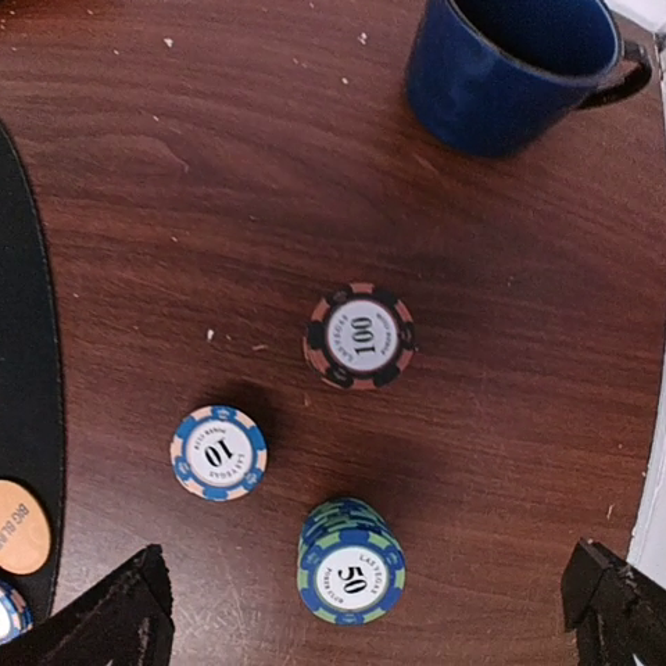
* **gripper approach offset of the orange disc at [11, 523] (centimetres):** 5.6
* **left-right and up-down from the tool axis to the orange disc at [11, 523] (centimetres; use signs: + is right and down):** [-17.4, 6.8]
